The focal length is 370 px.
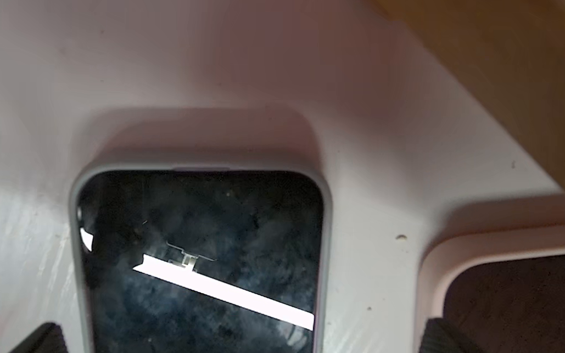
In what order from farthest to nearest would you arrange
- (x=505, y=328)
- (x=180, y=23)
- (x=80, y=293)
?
(x=505, y=328), (x=80, y=293), (x=180, y=23)

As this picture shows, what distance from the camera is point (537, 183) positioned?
0.132 m

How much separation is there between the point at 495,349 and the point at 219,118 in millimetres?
119

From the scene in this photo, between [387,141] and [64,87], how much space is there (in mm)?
99

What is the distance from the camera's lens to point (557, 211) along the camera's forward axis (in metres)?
0.137

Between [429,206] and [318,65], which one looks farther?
[429,206]

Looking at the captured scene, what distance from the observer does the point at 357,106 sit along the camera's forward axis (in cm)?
11.4

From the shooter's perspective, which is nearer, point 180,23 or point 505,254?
point 180,23

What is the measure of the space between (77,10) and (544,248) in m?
0.154

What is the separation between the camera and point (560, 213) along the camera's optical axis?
0.138m

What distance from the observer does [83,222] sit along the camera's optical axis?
0.358 ft

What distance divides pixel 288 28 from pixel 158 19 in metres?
0.037

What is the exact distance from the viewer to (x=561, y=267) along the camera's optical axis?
13.1 cm

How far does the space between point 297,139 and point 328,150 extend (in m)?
0.010

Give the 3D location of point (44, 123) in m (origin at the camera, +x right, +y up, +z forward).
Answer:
(-0.071, 0.015, 0.102)

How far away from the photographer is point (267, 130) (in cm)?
11.3

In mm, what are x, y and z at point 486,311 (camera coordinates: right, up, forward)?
(65, -40, 134)

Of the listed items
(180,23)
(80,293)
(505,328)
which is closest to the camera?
(180,23)

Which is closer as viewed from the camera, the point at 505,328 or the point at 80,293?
the point at 80,293

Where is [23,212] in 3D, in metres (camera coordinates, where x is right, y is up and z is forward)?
(-0.082, -0.011, 0.111)

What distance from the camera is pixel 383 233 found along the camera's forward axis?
131 mm

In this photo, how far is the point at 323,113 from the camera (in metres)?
0.113

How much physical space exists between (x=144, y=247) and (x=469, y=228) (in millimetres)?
107
